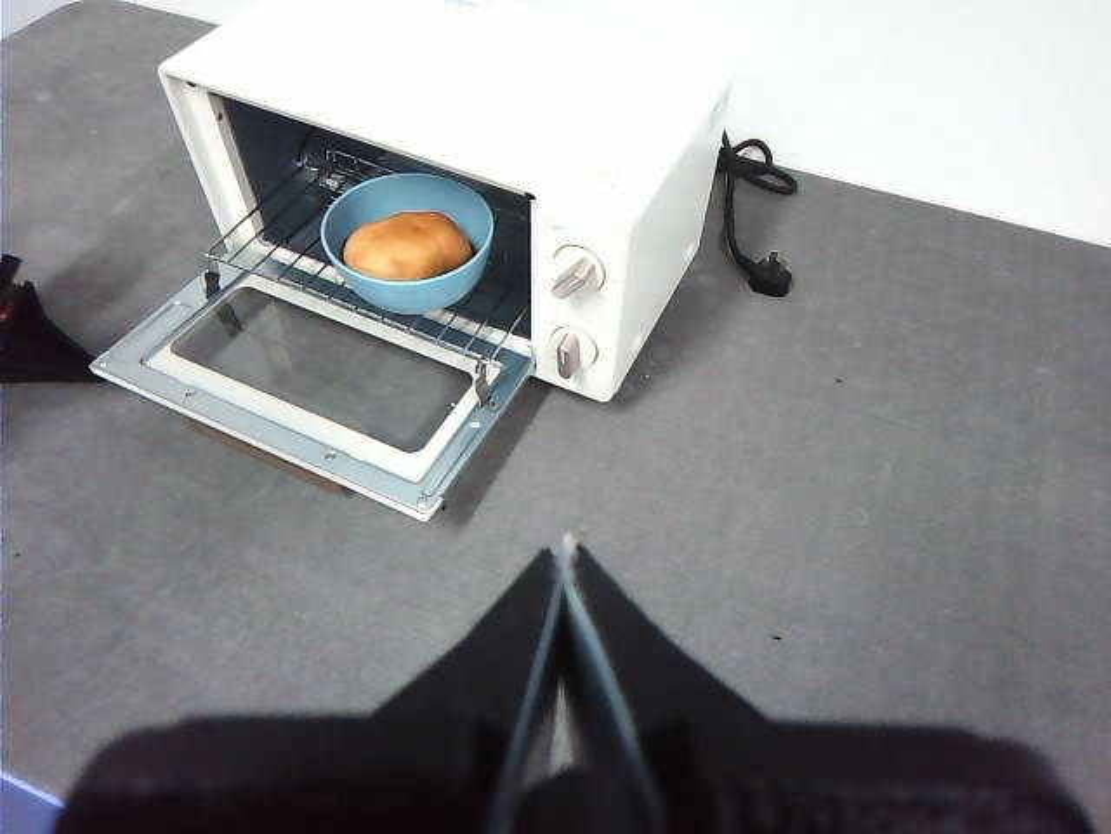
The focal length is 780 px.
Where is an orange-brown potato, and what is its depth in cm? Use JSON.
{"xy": [408, 247], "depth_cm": 53.2}
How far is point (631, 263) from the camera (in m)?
0.495
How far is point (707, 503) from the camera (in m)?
0.582
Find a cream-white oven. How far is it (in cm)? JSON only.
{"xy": [502, 131], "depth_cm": 50.6}
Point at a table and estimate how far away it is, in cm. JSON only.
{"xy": [835, 471], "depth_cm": 60.4}
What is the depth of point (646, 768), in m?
0.071
